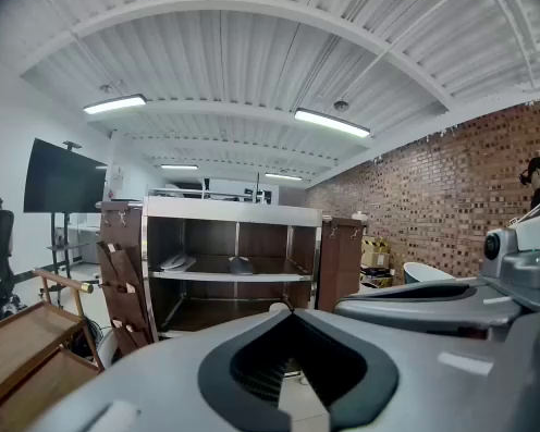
Which is the more faraway one, the point at 215,303 or the spot at 176,263? -> the point at 215,303
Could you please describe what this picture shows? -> It shows a wide-angle view of an indoor room with a white ribbed ceiling and a brick wall, where a dark brown shelving unit with a white top stands beyond the grey and black parts of a robot.
Not the pixel distance, the real one: how far is the spot at 176,263 from the point at 203,161? -> approximately 16.9 feet
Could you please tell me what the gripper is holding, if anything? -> Nothing, it appears empty.
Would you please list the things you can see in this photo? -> There is a shelving unit with a few items on it, a wooden cart, a large dark screen on a stand, a brick wall, ceiling lights and grey robot parts.
What's the camera's distance to the point at 439,232? -> approximately 4.7 feet
